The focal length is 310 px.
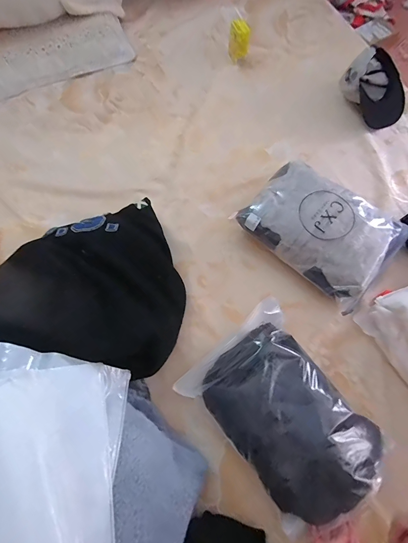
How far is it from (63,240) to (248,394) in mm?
558

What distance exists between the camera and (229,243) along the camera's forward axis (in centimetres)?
82.5

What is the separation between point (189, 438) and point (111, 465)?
8.55 inches

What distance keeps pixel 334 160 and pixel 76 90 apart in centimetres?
88.8

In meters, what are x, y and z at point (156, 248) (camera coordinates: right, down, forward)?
(-0.116, -0.055, 0.748)

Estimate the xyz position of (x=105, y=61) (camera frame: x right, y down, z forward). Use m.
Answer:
(-0.346, -0.739, 1.074)

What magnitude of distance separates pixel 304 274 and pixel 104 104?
2.826 feet

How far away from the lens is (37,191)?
896mm

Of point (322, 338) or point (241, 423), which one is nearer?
point (241, 423)

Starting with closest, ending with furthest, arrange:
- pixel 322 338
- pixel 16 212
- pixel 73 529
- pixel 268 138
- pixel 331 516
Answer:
pixel 73 529 → pixel 331 516 → pixel 322 338 → pixel 16 212 → pixel 268 138

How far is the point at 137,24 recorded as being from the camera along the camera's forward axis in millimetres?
1149

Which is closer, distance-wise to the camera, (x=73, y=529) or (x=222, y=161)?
(x=73, y=529)

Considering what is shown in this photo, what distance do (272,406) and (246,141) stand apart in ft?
2.56

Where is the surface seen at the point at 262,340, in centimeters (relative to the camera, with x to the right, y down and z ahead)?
(11.9, 14.1, 62.0)

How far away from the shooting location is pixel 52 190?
89.8cm

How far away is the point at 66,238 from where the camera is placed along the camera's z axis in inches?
29.54

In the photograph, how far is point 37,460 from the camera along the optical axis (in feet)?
1.48

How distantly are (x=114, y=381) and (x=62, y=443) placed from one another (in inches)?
5.45

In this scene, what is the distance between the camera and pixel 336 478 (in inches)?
20.64

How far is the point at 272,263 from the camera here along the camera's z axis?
0.80m

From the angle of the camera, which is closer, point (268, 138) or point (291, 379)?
point (291, 379)

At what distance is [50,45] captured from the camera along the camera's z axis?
1.04m

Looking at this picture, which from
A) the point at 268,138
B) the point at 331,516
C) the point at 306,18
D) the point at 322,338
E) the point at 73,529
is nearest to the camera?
the point at 73,529
